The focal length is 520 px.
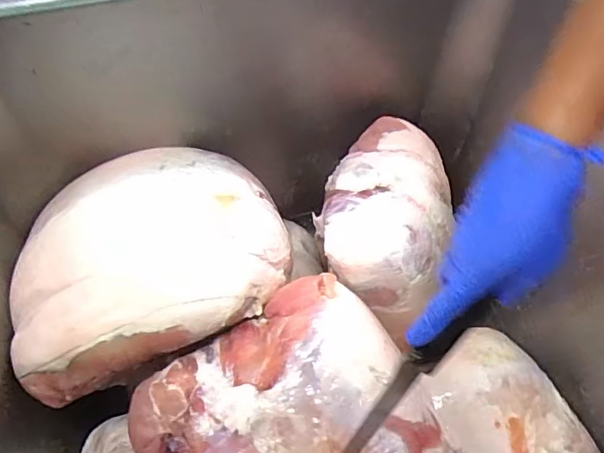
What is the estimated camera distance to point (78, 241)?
1.750ft

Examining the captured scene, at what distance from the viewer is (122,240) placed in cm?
52.7

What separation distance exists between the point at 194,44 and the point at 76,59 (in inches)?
4.94

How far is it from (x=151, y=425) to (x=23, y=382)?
13.8cm

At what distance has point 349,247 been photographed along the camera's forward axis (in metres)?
0.59

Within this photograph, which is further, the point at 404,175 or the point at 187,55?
the point at 404,175

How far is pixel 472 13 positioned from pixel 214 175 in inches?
15.21

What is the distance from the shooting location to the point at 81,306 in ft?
1.63

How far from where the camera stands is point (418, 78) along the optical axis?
73.2 cm

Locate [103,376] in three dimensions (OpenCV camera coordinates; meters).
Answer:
(-0.199, 0.150, 0.515)

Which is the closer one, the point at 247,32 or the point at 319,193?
the point at 247,32

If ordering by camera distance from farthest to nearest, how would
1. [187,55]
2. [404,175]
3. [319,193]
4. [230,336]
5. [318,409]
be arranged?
1. [319,193]
2. [404,175]
3. [187,55]
4. [230,336]
5. [318,409]

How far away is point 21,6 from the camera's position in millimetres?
479

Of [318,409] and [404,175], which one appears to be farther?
[404,175]

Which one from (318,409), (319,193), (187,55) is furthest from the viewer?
(319,193)

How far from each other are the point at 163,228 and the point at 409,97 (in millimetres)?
424

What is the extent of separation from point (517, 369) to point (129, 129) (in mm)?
580

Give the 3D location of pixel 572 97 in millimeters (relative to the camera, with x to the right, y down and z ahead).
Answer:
(152, -73, 290)

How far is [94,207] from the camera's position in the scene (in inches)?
22.02

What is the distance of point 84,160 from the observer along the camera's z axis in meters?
0.65

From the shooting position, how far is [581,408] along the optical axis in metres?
0.67

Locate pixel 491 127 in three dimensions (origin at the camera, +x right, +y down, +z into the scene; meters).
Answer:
(0.268, -0.139, 0.726)

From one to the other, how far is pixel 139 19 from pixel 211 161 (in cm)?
17.3
